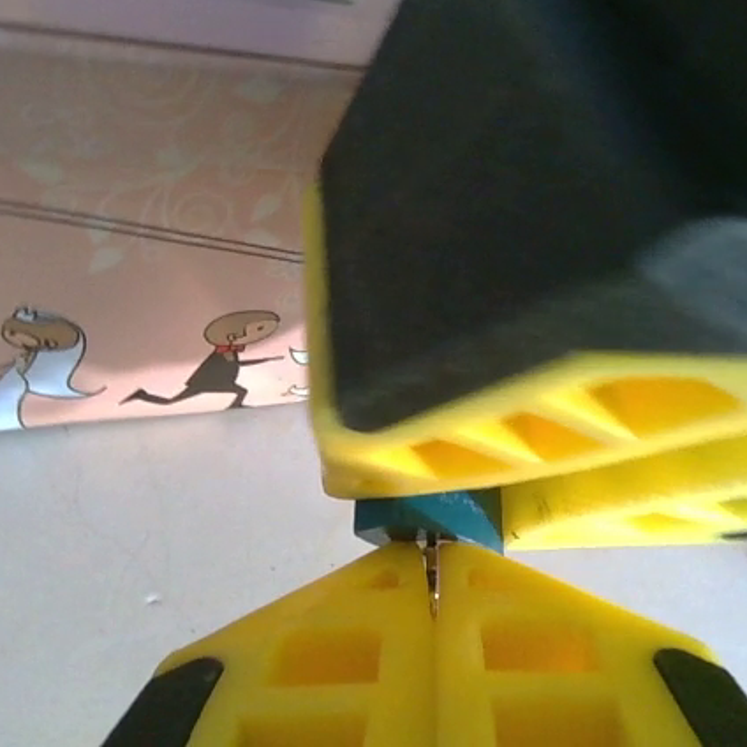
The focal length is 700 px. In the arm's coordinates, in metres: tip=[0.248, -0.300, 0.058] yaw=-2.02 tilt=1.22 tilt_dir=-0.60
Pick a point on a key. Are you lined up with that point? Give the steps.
Key: at (430, 559)
Going straight down, the gripper lands at: (438, 580)
Offset right in the image ≈ -0.005 m
Offset up in the image ≈ -0.001 m
Image right, in the arm's axes = (cos(yaw), sin(yaw)) = (cos(-2.02), sin(-2.02)) = (-0.434, -0.901)
Image up, in the arm's axes = (-sin(yaw), cos(yaw)) = (0.901, -0.434)
Move = offset right × image right + offset up × image up = -0.005 × (-0.434, -0.901) + (-0.001) × (0.901, -0.434) = (0.001, 0.005) m
Goal = tip + move = (0.248, -0.300) + (0.001, 0.005) = (0.249, -0.295) m
Length of the move = √(0.001² + 0.005²) = 0.005 m
Lined up (within 0.02 m)? 0.005 < 0.02, so yes
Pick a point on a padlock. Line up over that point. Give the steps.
Padlock: at (423, 518)
Going straight down, the gripper lands at: (438, 580)
Offset right in the image ≈ -0.008 m
Offset up in the image ≈ 0.002 m
Image right, in the arm's axes = (cos(yaw), sin(yaw)) = (cos(-2.02), sin(-2.02)) = (-0.434, -0.901)
Image up, in the arm's axes = (-sin(yaw), cos(yaw)) = (0.901, -0.434)
Move = offset right × image right + offset up × image up = -0.008 × (-0.434, -0.901) + 0.002 × (0.901, -0.434) = (0.005, 0.006) m
Goal = tip + move = (0.248, -0.300) + (0.005, 0.006) = (0.253, -0.294) m
Length of the move = √(0.005² + 0.006²) = 0.008 m
Lined up to begin with (within 0.02 m)? 0.008 < 0.02, so yes
